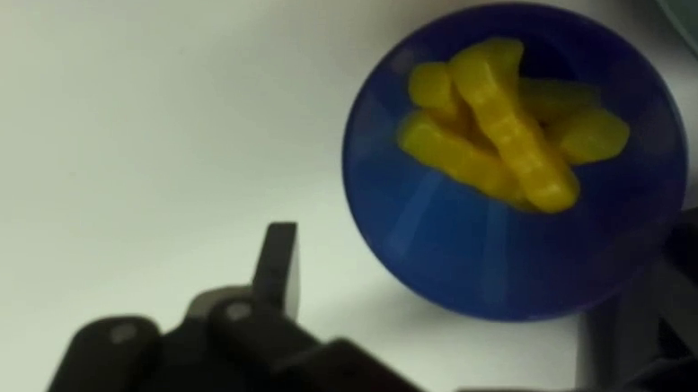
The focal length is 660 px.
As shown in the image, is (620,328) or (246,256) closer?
(620,328)

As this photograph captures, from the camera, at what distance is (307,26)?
0.754 feet

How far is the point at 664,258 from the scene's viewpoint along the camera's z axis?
0.154 meters

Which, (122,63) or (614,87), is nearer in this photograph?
(614,87)

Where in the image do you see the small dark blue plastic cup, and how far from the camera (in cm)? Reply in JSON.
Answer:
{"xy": [455, 243], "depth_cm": 16.3}

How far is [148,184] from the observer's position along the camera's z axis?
27.0 cm

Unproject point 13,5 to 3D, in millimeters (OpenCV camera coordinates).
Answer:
(-131, -74, 252)

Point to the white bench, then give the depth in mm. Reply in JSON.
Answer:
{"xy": [127, 150], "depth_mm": 266}

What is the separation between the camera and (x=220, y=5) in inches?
9.22

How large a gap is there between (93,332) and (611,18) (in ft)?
0.584

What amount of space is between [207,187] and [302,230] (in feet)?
0.137

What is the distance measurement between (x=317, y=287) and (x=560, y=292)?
130 mm

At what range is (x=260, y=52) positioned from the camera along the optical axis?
0.238 m

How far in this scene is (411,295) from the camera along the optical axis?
262 mm

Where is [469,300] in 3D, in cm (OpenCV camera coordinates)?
(3.0, 2.5, 16.4)

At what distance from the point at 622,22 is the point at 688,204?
0.067 m

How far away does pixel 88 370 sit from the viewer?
0.100m

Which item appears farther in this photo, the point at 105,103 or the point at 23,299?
the point at 23,299

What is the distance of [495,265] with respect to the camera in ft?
0.528
